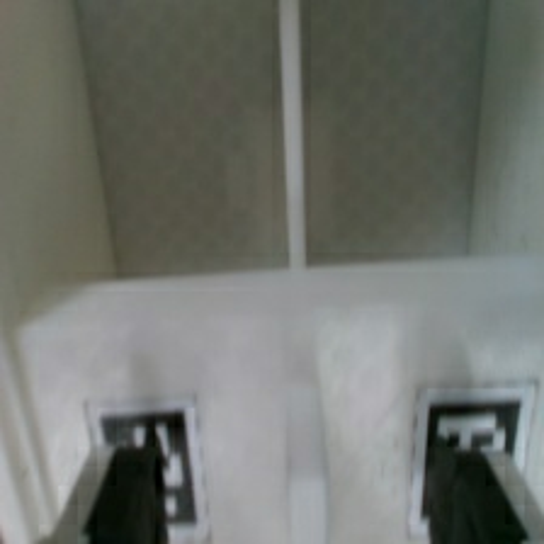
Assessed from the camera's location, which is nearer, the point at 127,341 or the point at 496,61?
the point at 127,341

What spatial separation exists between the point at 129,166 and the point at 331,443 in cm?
8.2

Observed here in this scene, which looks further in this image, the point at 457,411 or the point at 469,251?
the point at 469,251

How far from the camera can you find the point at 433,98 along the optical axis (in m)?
0.121

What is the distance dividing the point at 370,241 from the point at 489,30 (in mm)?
50

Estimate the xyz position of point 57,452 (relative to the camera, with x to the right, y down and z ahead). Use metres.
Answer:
(-0.050, 0.024, 0.089)

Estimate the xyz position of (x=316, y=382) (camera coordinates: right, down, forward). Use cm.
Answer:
(0.9, 1.4, 8.3)

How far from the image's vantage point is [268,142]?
124mm

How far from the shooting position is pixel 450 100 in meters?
0.121

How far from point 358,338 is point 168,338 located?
0.040 metres

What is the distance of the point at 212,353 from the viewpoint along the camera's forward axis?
0.270 feet

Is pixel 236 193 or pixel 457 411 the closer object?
pixel 457 411

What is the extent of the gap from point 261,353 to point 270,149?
5.3 cm

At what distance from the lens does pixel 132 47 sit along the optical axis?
11.7 centimetres

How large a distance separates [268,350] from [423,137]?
0.239 feet

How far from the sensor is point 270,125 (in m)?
0.122

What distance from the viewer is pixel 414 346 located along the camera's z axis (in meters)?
0.081

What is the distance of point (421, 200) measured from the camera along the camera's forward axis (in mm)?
129

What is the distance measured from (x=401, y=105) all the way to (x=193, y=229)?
7.2 centimetres

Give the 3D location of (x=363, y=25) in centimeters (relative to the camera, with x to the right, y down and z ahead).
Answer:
(2.6, -4.1, 11.6)

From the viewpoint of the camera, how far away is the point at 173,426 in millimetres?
86
